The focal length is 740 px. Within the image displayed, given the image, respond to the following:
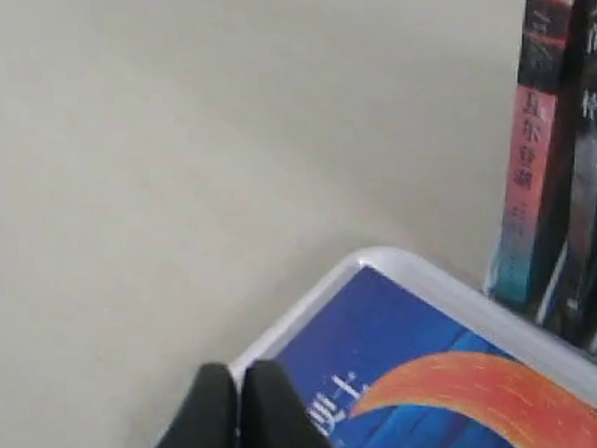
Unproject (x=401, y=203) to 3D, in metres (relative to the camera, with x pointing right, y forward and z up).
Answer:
(0.064, 0.473, 0.013)

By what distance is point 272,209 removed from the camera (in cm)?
48.4

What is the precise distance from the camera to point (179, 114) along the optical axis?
0.56 meters

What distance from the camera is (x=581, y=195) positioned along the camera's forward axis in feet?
1.05

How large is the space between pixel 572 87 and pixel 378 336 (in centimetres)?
16.5

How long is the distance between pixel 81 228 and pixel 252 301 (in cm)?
14.2

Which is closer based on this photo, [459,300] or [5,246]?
[459,300]

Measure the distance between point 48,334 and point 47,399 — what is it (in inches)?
1.76

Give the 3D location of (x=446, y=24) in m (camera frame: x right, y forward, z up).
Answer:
(0.115, 0.588, 0.156)

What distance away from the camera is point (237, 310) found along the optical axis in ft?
1.42

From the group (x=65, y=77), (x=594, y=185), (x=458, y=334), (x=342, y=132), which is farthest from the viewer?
(x=65, y=77)

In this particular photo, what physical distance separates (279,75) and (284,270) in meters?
0.19

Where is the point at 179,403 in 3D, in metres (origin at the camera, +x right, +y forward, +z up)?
(-0.065, 0.398, -0.098)

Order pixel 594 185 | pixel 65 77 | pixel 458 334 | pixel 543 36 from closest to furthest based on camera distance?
pixel 543 36 < pixel 594 185 < pixel 458 334 < pixel 65 77

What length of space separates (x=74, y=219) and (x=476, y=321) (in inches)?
10.82

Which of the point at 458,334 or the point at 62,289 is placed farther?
the point at 62,289

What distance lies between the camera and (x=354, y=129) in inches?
20.63

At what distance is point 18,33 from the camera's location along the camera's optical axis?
678 mm

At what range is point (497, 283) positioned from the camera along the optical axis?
1.342 feet

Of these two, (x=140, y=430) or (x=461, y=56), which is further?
(x=461, y=56)

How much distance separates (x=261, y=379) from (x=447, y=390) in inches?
10.98

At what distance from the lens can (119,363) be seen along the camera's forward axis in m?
0.42

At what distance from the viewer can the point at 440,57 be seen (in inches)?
22.15
